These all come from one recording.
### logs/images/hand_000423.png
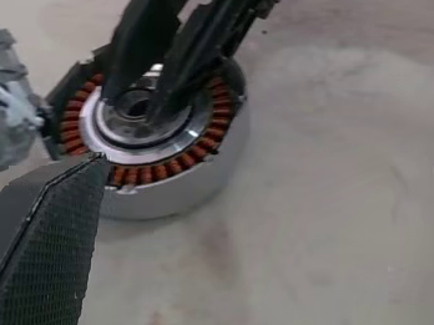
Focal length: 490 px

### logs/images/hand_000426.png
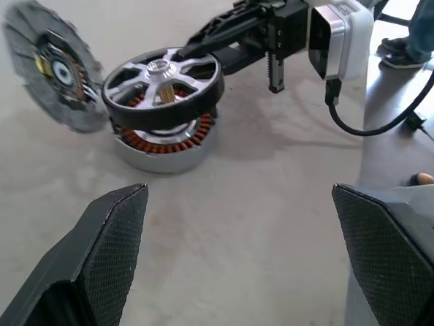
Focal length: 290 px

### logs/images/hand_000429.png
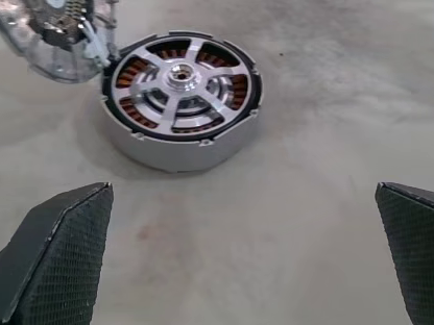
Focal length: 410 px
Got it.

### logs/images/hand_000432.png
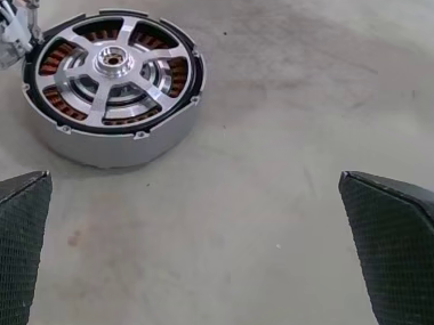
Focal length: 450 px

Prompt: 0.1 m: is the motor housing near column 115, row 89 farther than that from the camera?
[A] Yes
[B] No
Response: [A] Yes

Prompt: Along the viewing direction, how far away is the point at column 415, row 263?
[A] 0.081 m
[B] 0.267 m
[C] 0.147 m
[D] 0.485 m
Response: [A] 0.081 m

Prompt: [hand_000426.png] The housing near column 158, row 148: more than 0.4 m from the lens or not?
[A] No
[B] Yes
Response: [A] No

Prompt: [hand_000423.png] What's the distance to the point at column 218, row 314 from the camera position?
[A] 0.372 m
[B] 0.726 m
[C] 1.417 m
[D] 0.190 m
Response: [D] 0.190 m

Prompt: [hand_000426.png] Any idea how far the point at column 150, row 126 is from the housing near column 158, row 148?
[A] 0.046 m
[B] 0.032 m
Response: [A] 0.046 m

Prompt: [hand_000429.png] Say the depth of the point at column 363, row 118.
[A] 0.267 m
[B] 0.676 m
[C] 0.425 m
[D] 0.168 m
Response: [A] 0.267 m

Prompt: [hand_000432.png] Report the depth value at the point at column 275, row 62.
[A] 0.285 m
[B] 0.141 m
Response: [A] 0.285 m

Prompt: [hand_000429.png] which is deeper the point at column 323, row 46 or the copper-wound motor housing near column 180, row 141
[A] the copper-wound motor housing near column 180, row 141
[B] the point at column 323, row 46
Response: [B] the point at column 323, row 46

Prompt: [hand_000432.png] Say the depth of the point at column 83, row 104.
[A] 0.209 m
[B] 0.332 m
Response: [A] 0.209 m

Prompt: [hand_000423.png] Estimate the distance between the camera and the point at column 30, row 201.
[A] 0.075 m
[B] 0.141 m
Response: [A] 0.075 m

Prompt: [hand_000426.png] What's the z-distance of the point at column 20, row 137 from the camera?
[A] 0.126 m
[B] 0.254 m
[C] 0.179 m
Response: [B] 0.254 m

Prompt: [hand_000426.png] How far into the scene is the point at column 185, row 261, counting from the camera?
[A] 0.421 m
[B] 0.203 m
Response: [B] 0.203 m

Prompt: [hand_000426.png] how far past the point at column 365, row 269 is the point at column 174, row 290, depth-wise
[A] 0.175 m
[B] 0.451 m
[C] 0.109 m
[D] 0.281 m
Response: [C] 0.109 m

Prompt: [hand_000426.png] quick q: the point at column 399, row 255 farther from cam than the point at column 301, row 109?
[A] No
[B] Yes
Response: [A] No

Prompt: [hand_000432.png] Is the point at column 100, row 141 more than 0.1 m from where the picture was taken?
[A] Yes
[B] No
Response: [A] Yes

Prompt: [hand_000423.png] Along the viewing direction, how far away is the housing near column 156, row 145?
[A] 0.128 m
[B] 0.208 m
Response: [B] 0.208 m

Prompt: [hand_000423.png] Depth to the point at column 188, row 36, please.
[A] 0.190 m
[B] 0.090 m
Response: [A] 0.190 m

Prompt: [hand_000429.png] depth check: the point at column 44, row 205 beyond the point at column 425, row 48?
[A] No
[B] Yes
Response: [A] No

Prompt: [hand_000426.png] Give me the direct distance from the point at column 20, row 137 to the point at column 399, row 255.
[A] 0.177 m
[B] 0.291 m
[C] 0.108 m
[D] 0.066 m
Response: [B] 0.291 m

